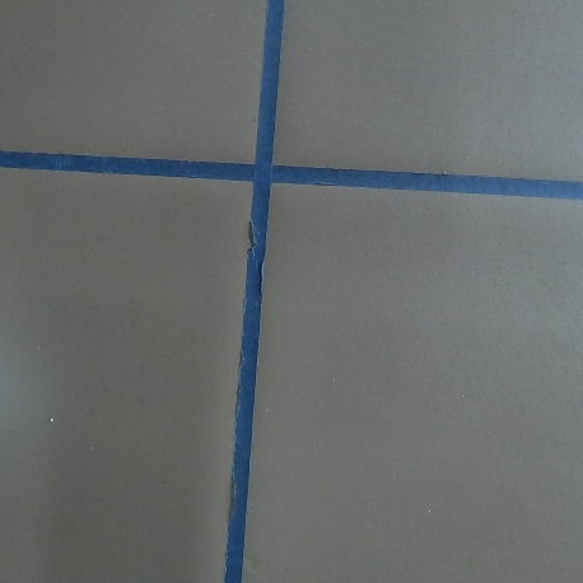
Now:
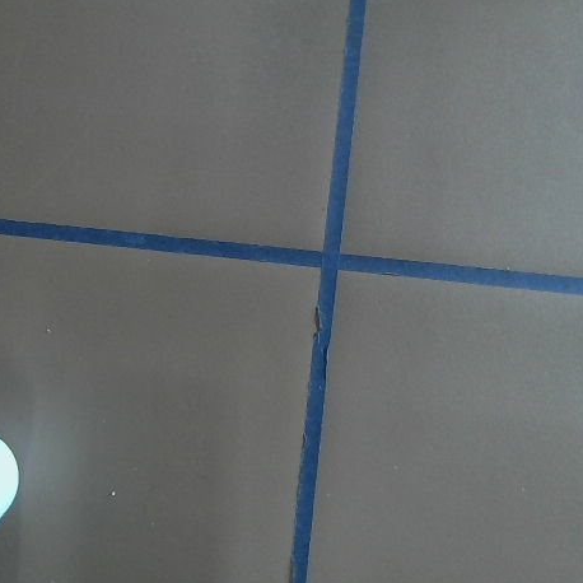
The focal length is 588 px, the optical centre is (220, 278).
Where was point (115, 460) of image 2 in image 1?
[52, 386]
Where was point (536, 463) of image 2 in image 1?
[476, 370]
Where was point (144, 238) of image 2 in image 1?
[70, 159]
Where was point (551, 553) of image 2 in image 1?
[493, 458]
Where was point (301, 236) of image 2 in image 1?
[231, 149]
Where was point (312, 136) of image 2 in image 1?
[239, 44]
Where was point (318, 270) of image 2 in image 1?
[251, 184]
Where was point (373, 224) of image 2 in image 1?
[305, 133]
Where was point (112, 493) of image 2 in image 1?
[51, 419]
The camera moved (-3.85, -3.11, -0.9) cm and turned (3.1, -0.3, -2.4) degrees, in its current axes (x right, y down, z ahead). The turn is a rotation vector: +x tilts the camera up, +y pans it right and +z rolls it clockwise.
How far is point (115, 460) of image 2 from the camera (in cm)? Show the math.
In image 1: (52, 386)
Lens distortion: small
Corrected for the turn = (52, 386) rotated by (-3.1, 0.3, 2.4) degrees = (48, 412)
Parallax in x = 48 - 115 = -67 px
Pixels from centre = 48 - 220 = -172 px
Depth = (focal length × move right - pixels from centre × move ahead) / parallax = (588 × (-3.85) - (-172) × (-0.9)) / (-67) = (-2263.8 - 154.8) / (-67) = -2418.6 / (-67) = 36.1 cm
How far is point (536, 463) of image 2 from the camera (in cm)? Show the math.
In image 1: (476, 370)
Lens distortion: small
Corrected for the turn = (476, 370) rotated by (-3.1, 0.3, 2.4) degrees = (478, 414)
Parallax in x = 478 - 536 = -58 px
Pixels from centre = 478 - 220 = 258 px
Depth = (focal length × move right - pixels from centre × move ahead) / parallax = (588 × (-3.85) - 258 × (-0.9)) / (-58) = (-2263.8 - (-232.2)) / (-58) = -2031.6 / (-58) = 35.0 cm
